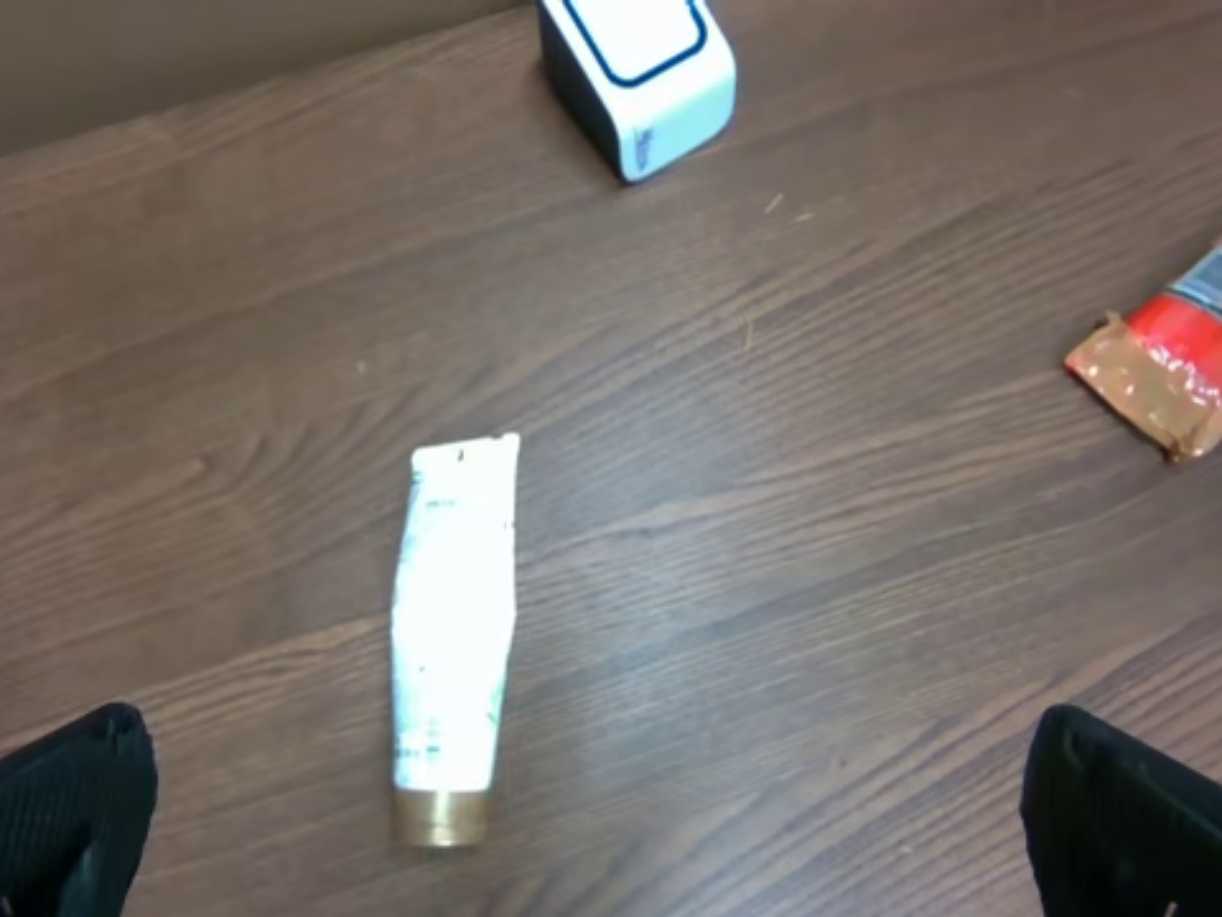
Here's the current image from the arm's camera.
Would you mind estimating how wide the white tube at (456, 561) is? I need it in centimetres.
6.2 cm
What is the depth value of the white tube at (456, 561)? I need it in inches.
17.6 in
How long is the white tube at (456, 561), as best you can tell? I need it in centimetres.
21.4 cm
